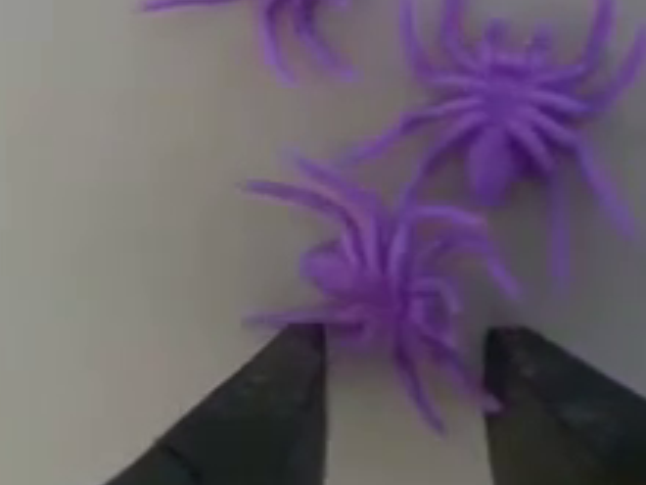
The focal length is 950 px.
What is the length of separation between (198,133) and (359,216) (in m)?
0.02

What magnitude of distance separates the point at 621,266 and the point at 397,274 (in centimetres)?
2.2

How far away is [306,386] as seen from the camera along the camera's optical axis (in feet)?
0.29

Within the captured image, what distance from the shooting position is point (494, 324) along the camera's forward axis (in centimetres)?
10.0

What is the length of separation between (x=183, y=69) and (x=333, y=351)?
0.03 metres

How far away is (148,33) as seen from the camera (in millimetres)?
101

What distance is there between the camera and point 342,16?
0.314 ft

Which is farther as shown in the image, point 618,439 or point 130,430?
point 130,430

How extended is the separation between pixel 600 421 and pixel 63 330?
63mm

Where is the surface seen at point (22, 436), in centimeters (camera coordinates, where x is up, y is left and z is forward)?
(-2.4, 3.7, 11.7)

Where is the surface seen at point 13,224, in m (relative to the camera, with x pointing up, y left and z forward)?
(0.002, 0.036, 0.110)

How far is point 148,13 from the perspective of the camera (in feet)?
0.33

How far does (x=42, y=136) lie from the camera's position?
0.11 meters

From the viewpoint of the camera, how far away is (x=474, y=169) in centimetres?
9.6

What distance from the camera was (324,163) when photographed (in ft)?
0.33

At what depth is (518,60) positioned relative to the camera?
93 millimetres

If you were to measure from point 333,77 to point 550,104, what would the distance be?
0.072 ft

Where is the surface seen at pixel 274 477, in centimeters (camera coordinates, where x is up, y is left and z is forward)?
(-1.7, 0.4, 7.0)

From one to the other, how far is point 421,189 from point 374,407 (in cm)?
2.5

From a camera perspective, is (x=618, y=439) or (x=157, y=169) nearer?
(x=618, y=439)
